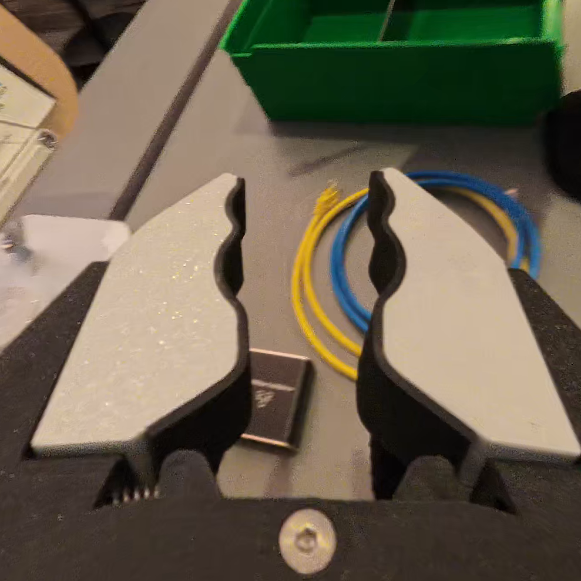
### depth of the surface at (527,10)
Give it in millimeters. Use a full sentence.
The distance from the camera to the surface at (527,10) is 458 mm.

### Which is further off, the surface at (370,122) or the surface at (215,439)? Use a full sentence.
Of the pair the surface at (370,122) and the surface at (215,439), the one farther out is the surface at (370,122).

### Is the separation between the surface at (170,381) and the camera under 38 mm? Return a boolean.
False

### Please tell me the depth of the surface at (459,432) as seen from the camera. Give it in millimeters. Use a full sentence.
The surface at (459,432) appears at a camera distance of 67 mm.

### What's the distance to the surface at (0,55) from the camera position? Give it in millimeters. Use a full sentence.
Seen from the camera, the surface at (0,55) lies at a depth of 329 mm.

